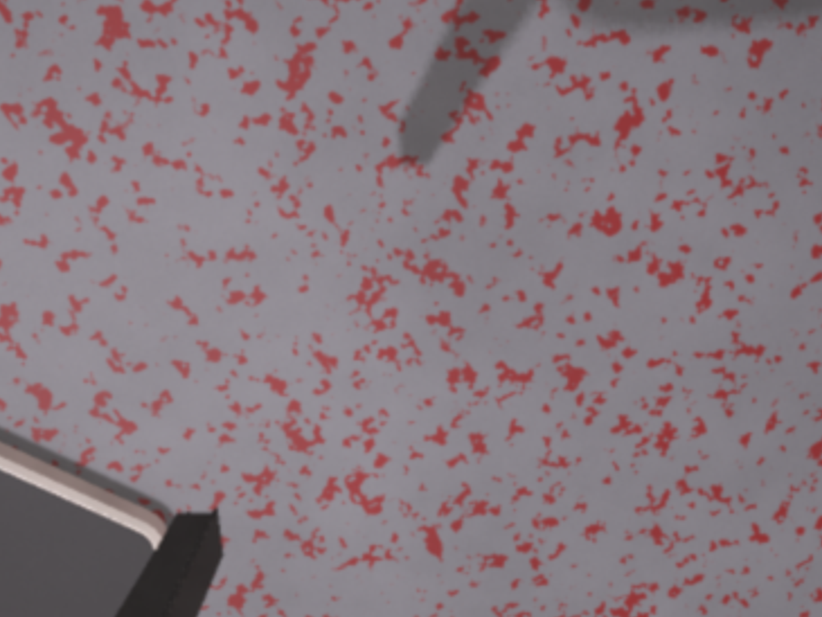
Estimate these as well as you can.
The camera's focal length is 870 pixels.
Relative to the jaws and in their own frame, point (411, 561) is 3.4 cm left, 8.4 cm down and 9.1 cm forward.
